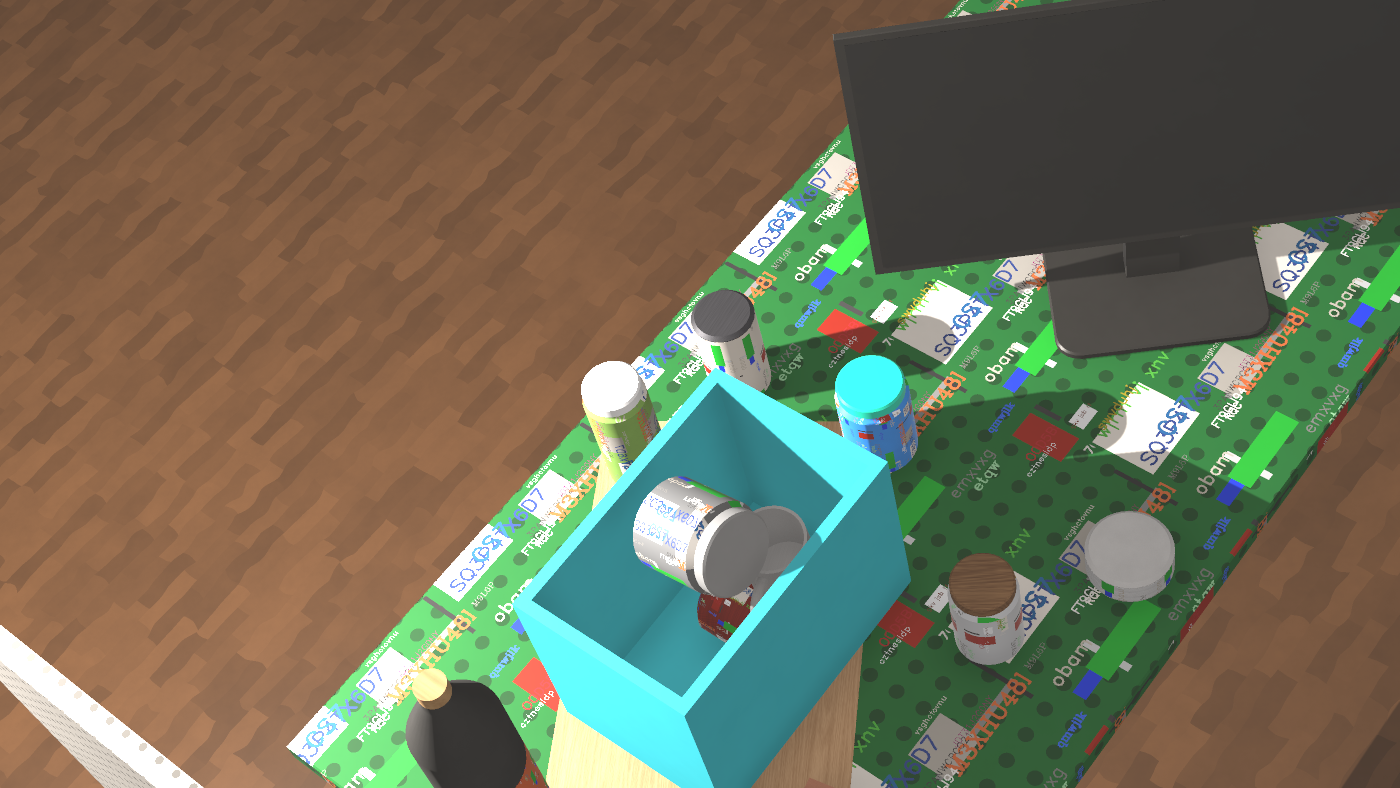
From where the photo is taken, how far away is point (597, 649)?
1.886 metres

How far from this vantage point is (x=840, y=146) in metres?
2.451

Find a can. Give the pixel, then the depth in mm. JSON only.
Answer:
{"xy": [1129, 556], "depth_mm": 2055}

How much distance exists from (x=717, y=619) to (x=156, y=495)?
5.660ft

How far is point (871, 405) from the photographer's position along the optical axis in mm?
2104

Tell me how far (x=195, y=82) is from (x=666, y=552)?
2.433 metres

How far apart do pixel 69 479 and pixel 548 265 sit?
869 mm

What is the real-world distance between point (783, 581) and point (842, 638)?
0.582 ft

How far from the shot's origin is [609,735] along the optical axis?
2067 mm

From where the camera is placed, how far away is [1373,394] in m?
3.225

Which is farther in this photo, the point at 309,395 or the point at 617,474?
the point at 309,395

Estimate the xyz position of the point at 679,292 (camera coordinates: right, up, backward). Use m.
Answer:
(-0.034, 0.168, -3.566)

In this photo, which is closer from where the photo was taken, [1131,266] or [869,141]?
[869,141]

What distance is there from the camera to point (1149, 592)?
2.052 m

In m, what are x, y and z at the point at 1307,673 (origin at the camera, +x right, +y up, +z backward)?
(0.843, -0.388, -2.995)

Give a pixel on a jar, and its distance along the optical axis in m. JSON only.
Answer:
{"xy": [700, 537], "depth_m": 1.893}

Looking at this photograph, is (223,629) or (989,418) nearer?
(989,418)

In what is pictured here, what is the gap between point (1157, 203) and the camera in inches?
84.72

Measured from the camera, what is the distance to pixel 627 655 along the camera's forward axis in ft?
6.976
